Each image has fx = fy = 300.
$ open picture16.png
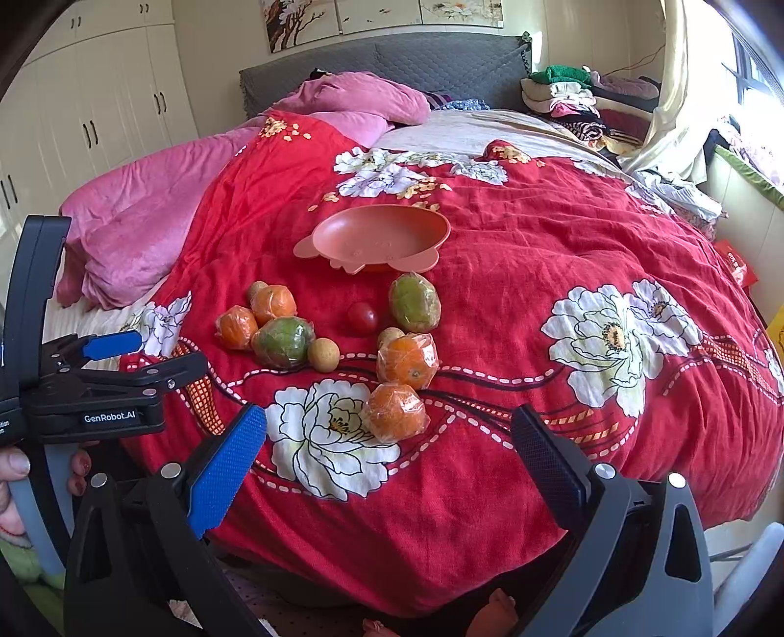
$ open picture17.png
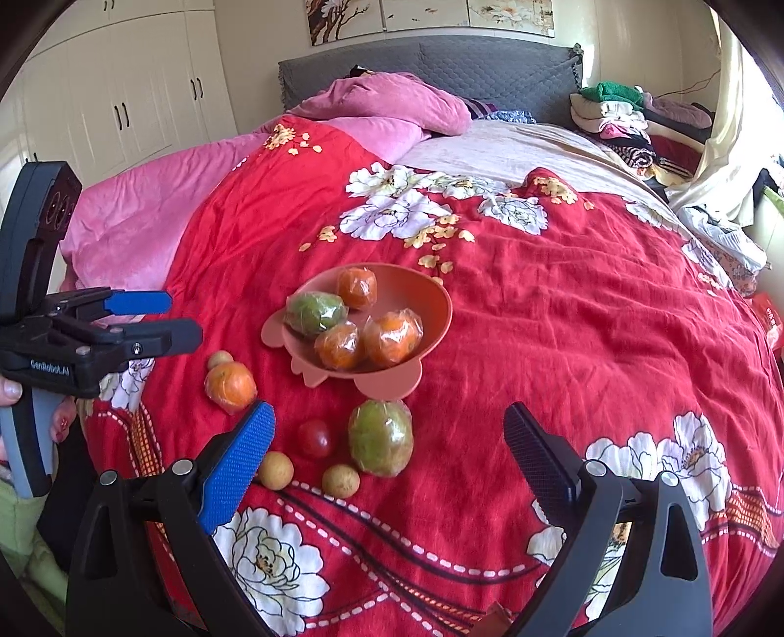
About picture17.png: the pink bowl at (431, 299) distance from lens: 10.2 in
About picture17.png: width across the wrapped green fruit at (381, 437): 1.6 in
